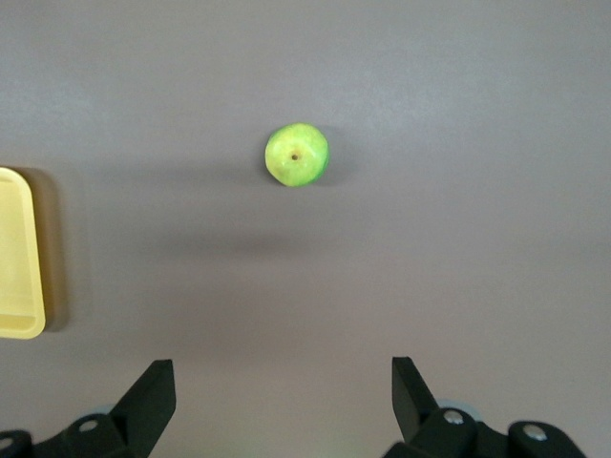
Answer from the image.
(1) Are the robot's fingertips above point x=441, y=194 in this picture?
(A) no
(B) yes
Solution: (A) no
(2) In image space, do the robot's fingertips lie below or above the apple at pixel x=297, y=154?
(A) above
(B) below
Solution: (B) below
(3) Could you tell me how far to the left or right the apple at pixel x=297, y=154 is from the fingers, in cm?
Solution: 0.1 cm right
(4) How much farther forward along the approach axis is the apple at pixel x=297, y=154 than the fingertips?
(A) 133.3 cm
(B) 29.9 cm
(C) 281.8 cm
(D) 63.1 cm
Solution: (B) 29.9 cm
